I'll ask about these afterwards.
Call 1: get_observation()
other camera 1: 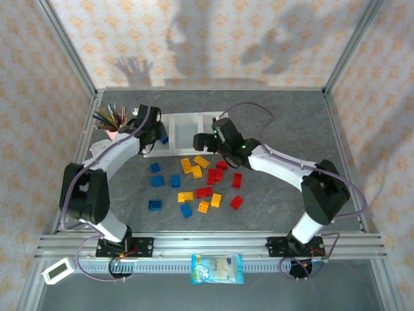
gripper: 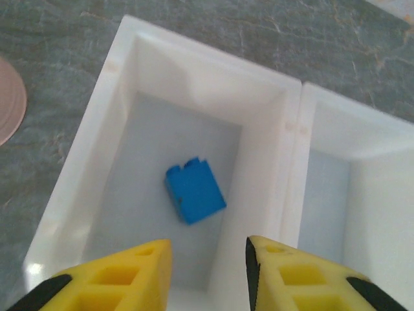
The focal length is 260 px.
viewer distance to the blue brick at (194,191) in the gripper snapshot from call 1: 18 centimeters
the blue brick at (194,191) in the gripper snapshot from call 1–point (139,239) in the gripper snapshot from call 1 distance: 6 centimeters
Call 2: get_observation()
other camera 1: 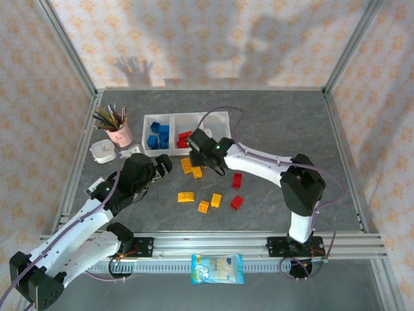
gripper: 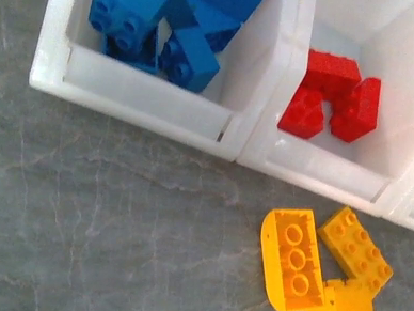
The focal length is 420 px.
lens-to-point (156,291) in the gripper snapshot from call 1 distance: 8 centimeters
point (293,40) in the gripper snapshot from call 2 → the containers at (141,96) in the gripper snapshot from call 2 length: 9 centimeters
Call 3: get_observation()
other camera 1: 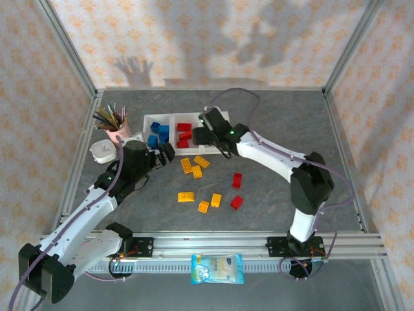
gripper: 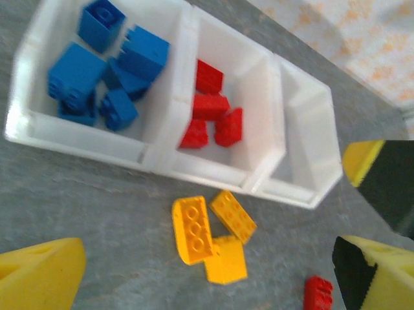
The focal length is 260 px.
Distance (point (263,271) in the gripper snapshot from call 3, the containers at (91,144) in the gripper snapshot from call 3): 25 centimeters
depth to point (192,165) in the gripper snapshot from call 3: 26 centimeters
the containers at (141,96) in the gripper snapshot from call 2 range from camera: 24 centimeters
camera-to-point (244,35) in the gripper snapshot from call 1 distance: 26 centimeters
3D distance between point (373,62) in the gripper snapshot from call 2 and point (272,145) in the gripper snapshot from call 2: 16 centimeters
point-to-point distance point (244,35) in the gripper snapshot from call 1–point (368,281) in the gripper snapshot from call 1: 26 centimeters
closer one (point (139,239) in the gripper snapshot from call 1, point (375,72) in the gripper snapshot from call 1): Point (139,239) in the gripper snapshot from call 1
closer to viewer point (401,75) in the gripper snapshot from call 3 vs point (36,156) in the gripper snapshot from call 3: Point (36,156) in the gripper snapshot from call 3
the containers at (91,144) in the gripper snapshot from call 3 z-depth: 22 centimeters
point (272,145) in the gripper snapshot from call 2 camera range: 25 centimeters
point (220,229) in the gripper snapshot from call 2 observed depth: 27 centimeters
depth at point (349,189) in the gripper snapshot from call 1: 25 centimeters
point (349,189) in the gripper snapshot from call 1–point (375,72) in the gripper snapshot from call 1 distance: 15 centimeters
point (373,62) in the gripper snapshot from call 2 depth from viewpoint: 36 centimeters
